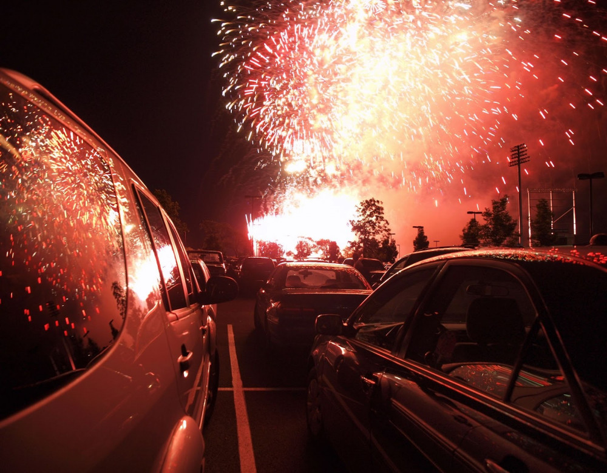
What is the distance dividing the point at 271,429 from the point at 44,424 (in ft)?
13.3

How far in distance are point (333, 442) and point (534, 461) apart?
2.37 m

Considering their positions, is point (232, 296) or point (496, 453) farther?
point (232, 296)

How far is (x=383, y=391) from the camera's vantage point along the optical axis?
8.52 feet

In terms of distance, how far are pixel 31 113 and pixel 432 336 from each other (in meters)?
2.14

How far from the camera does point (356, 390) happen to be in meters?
3.08

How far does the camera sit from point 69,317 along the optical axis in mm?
1237

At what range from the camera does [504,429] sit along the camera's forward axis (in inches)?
65.4

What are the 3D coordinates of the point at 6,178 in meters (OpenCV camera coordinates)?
(-0.65, -0.13, 1.15)

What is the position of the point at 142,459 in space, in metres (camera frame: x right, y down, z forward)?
(-0.47, 0.65, 1.52)

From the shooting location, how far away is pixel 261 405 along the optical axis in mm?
5609

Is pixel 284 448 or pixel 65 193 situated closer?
pixel 65 193

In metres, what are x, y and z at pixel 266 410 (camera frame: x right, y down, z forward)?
(-0.39, 1.82, 5.46)

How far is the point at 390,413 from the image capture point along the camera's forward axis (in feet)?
8.07

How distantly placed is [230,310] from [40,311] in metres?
14.4

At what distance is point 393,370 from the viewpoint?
104 inches

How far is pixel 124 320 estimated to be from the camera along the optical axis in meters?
1.56

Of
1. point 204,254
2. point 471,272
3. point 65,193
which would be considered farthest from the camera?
point 204,254

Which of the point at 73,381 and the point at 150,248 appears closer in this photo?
the point at 73,381

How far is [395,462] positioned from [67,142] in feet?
6.12

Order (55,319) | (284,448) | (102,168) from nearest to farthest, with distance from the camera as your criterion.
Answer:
(55,319)
(102,168)
(284,448)

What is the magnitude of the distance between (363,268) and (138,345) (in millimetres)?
13010

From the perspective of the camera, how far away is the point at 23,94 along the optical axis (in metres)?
1.25
